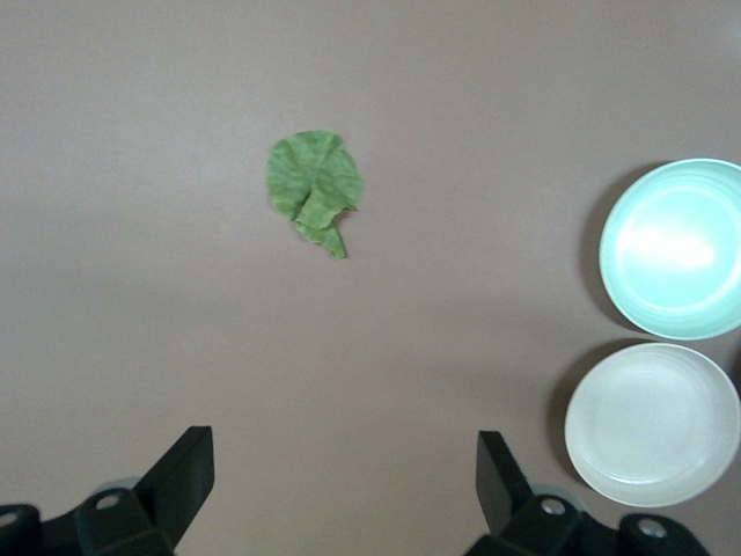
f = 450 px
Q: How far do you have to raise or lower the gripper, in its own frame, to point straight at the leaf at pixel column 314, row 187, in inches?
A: up by 5.5 inches
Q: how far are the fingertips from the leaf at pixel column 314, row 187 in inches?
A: about 15.4 inches
